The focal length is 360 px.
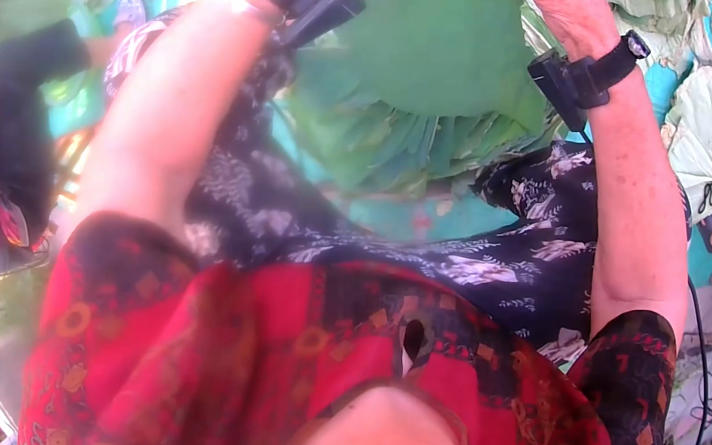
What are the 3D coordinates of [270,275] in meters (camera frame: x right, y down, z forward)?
(-0.063, 0.040, 0.257)

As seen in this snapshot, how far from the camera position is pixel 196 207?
331 millimetres

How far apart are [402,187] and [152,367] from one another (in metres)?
0.618

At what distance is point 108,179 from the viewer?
20.7cm

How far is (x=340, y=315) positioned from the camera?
22.6 cm

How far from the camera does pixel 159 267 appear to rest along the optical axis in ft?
0.616

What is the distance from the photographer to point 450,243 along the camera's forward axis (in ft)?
1.348

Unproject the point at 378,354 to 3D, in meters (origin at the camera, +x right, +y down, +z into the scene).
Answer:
(0.016, 0.083, 0.213)

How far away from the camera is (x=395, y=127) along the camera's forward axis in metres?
0.637

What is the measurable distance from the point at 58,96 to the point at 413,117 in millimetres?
1033

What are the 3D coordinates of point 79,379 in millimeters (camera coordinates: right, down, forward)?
(-128, 83, 120)

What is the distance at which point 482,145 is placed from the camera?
0.618 meters

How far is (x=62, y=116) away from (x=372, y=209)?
3.264 ft

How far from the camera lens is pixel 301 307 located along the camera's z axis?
229 millimetres

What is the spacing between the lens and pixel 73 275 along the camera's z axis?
158 mm
